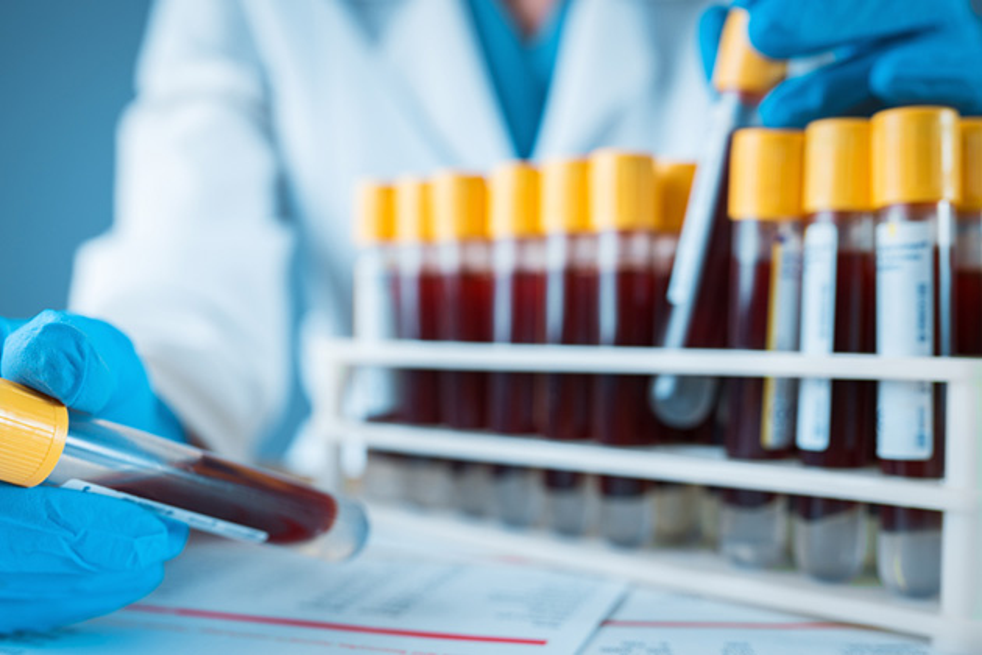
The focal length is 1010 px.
farther of the yellow tube cap at (0, 424) and the blood collection tube at (914, 318): The blood collection tube
depth to the spot at pixel (937, 258): 21.2 centimetres
depth reading for the spot at pixel (646, 325): 26.1 centimetres
distance from camera to the white label on tube at (904, 337): 20.9 centimetres
the spot at pixel (887, 153) range from camera: 21.1 centimetres
measured distance the spot at pixel (826, 529) to the yellow tube cap at (0, 424): 17.6 centimetres
the spot at pixel (826, 529) distance from viewpoint: 22.8 centimetres
